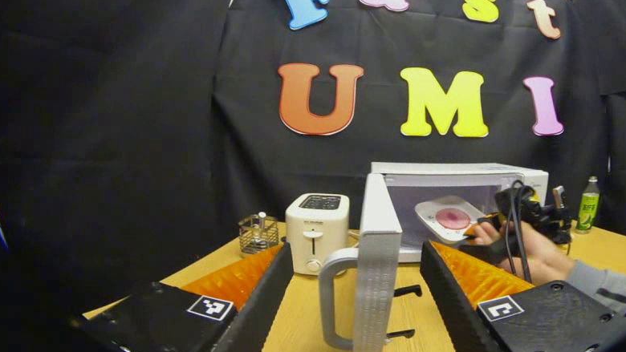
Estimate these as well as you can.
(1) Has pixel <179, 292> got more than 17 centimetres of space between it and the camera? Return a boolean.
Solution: false
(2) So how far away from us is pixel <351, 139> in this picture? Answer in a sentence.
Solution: Relative to the camera, pixel <351, 139> sits at a depth of 85.7 centimetres.
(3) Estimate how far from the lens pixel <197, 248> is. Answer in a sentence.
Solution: Pixel <197, 248> has a depth from the camera of 85.7 centimetres.
